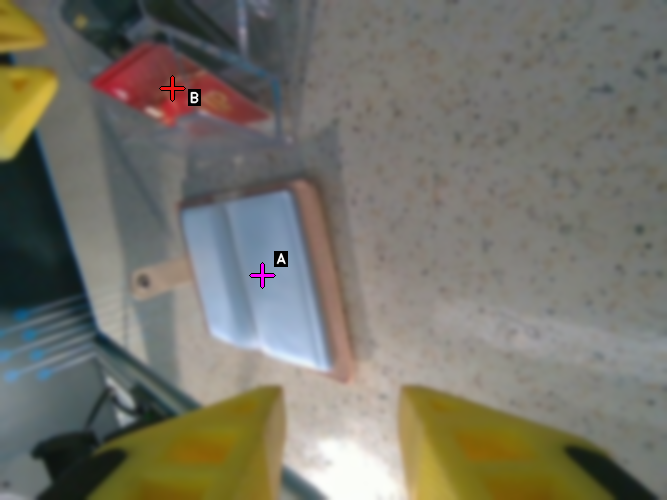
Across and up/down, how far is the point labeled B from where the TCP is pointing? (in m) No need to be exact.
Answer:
Left: 0.08 meters, up: 0.06 meters.
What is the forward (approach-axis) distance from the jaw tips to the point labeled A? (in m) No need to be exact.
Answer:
0.13 meters.
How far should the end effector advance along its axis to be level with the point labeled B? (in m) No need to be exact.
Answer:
0.13 meters.
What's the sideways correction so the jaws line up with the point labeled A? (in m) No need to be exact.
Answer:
Left: 0.04 meters.
